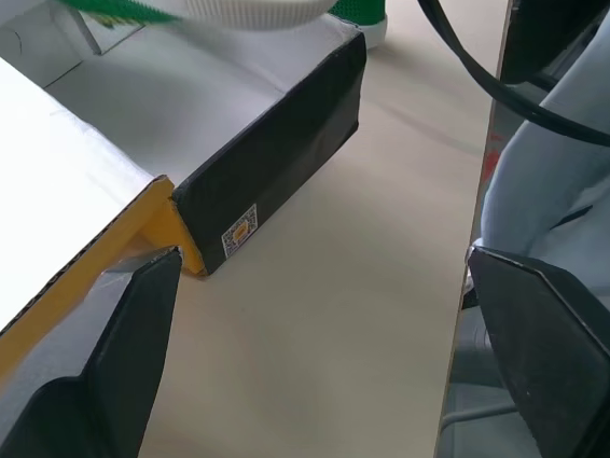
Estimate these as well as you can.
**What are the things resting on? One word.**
Table

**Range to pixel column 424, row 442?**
Depth: 17.2 cm.

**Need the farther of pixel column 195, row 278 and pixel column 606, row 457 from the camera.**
My answer is pixel column 195, row 278.

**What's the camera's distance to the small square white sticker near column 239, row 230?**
19.9 cm.

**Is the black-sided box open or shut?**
The box is open.

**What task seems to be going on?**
Handling or packing a box

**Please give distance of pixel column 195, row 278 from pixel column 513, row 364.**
14.1 cm

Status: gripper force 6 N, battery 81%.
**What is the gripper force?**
The gripper force is 6 N.

